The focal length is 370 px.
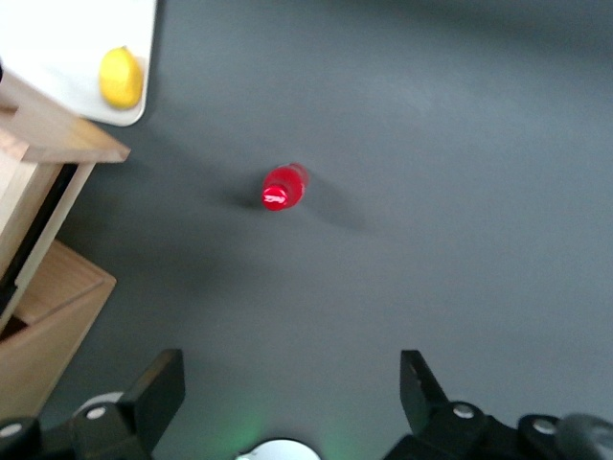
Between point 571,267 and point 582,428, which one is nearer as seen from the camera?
point 582,428

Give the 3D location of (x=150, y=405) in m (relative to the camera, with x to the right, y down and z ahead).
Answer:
(-0.051, 0.055, 0.115)

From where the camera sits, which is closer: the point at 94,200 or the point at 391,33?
the point at 391,33

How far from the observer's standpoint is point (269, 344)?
647 millimetres

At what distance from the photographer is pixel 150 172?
0.577m

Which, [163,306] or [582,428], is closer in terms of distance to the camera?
[582,428]

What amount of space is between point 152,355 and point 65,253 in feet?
0.750

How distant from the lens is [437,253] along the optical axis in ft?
1.954

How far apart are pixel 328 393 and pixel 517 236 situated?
42.3cm

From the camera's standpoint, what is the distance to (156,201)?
589mm

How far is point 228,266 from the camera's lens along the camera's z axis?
613 millimetres

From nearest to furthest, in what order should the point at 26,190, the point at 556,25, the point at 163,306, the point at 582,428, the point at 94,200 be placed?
the point at 582,428, the point at 26,190, the point at 556,25, the point at 94,200, the point at 163,306

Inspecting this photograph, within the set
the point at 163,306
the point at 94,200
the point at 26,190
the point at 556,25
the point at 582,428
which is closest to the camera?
the point at 582,428

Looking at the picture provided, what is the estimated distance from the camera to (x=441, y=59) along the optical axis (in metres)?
0.523

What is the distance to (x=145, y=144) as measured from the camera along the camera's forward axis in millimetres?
566

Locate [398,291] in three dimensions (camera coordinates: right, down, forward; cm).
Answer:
(14.6, 10.2, 61.4)

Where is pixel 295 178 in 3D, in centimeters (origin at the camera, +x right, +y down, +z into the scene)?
(-2.0, -6.4, 46.1)

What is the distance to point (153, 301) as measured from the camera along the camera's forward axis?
633 mm

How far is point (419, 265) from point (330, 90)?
30.7 centimetres

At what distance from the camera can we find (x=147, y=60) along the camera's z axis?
52.9cm

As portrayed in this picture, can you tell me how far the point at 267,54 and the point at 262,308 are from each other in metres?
0.400

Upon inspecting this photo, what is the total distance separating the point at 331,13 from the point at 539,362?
66.4cm

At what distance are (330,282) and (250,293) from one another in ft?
0.450
